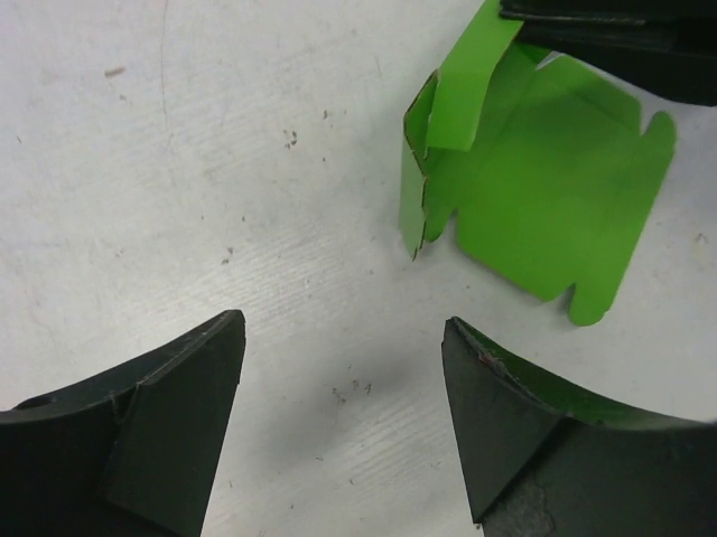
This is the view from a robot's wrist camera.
How far away does the point at column 585, row 150 sit from the point where this was shot (centimeters)?
approx. 27.3 cm
Measure the point at column 353, row 229 to the point at column 523, row 282, straight line. Answer in centimeters.
approx. 10.5 cm
Tell me the distance from the viewpoint to the point at column 353, row 229. Answer in centimeters.
approx. 25.8 cm
